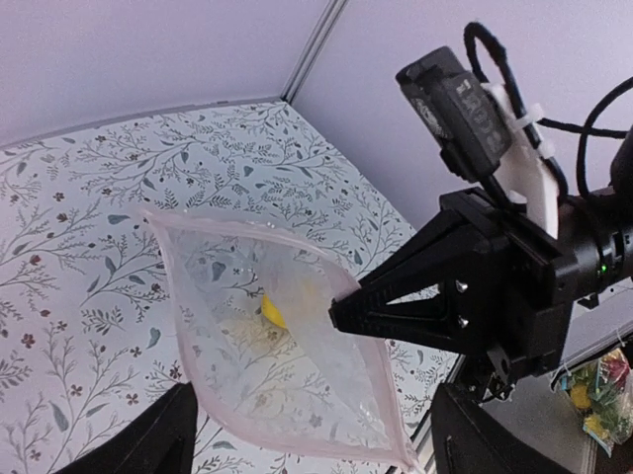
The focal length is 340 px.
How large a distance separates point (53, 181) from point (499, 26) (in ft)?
2.742

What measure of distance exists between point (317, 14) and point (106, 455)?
87.7 cm

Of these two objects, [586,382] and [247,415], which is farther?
[586,382]

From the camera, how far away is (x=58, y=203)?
378mm

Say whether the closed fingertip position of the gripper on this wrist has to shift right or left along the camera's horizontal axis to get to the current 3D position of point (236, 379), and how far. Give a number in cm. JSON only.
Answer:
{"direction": "left", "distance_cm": 8.9}

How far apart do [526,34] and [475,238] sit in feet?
2.070

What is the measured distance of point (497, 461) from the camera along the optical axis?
53 mm

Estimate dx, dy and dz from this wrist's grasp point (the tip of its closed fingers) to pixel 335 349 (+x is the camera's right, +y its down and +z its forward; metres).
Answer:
(0.012, 0.014, 0.088)

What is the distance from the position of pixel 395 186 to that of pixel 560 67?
0.470 metres

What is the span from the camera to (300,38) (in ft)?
2.430

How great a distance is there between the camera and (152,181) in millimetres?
485

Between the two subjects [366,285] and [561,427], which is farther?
[561,427]

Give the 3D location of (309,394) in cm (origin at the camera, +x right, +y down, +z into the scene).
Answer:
(-0.5, 20.2, 38.8)

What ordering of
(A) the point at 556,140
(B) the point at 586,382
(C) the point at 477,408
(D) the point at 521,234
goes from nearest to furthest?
(C) the point at 477,408
(D) the point at 521,234
(A) the point at 556,140
(B) the point at 586,382

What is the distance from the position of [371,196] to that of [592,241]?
61.5cm

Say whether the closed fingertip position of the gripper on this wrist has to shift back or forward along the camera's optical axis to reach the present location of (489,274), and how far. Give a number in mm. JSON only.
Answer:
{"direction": "forward", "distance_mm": 36}

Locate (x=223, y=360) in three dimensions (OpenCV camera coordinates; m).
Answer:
(-0.106, 0.151, 0.369)

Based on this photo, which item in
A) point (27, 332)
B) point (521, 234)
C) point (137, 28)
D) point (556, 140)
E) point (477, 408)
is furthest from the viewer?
point (556, 140)

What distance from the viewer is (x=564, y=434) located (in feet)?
1.752

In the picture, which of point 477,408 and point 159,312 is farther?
point 159,312

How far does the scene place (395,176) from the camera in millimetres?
786

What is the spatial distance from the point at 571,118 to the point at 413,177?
38.3cm

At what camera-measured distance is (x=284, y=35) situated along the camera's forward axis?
69.7 centimetres

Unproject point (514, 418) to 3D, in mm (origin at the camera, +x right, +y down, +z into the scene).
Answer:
(391, 360, 505)

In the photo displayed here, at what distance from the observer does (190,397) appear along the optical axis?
91 millimetres

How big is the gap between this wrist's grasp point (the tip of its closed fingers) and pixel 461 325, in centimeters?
9.1

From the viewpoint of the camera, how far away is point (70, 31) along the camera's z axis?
0.352 meters
